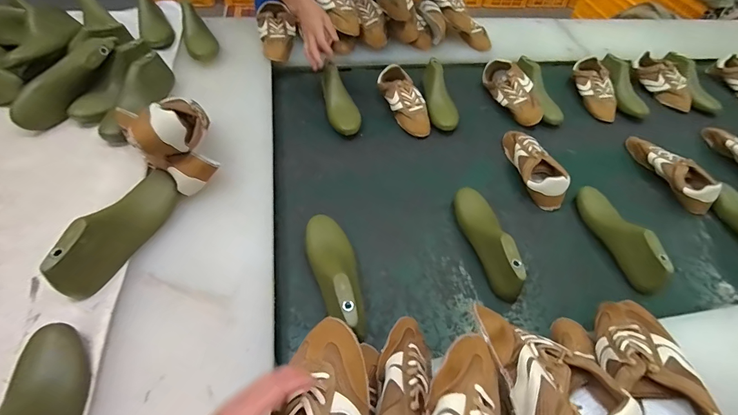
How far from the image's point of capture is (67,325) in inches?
21.30

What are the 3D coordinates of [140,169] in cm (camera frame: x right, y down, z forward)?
(-44.8, -7.6, 74.1)

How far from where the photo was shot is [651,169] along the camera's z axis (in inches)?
34.58

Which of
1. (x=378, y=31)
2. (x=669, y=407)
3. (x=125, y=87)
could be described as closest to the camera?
(x=669, y=407)

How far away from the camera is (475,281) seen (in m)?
0.701

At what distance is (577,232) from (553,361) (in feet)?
1.294

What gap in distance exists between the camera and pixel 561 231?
0.760m

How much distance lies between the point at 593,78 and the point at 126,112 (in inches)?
48.04

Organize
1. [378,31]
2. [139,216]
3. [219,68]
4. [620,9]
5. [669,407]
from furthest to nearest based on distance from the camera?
[620,9] > [378,31] > [219,68] > [139,216] > [669,407]

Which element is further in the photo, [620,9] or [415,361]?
[620,9]

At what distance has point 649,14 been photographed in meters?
1.505

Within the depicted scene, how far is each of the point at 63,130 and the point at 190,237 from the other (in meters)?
0.410

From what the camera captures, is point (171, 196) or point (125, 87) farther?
point (125, 87)

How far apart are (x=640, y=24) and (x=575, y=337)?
140.0cm

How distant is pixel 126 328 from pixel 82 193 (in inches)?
11.47

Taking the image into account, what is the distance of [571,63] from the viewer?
1124 mm

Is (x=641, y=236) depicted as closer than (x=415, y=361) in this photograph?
No

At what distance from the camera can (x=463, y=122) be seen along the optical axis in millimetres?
994

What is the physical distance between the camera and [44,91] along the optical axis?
29.50 inches

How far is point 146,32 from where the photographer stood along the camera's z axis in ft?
3.254

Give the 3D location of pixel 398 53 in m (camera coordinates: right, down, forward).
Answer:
(0.091, -0.469, 1.096)

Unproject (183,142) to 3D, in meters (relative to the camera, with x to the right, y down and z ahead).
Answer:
(-0.322, -0.115, 0.651)

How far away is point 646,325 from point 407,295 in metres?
0.372
